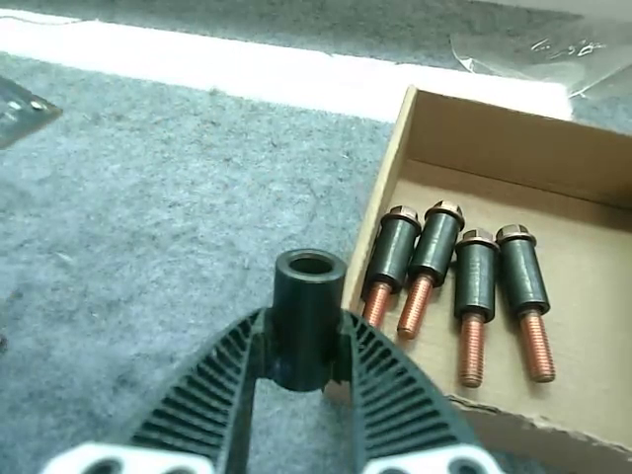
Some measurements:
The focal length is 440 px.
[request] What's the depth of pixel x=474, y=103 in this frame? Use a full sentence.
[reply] The distance from the camera to pixel x=474, y=103 comes out to 22.9 cm.
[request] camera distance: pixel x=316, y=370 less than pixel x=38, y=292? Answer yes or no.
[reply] yes
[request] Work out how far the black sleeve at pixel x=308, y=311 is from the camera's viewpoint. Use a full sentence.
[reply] The estimated depth of the black sleeve at pixel x=308, y=311 from the camera is 11.3 cm.
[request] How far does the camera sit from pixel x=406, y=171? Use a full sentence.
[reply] Pixel x=406, y=171 appears at a camera distance of 26.5 cm.
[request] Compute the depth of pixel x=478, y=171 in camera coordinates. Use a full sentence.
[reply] The camera is separated from pixel x=478, y=171 by 26.3 cm.
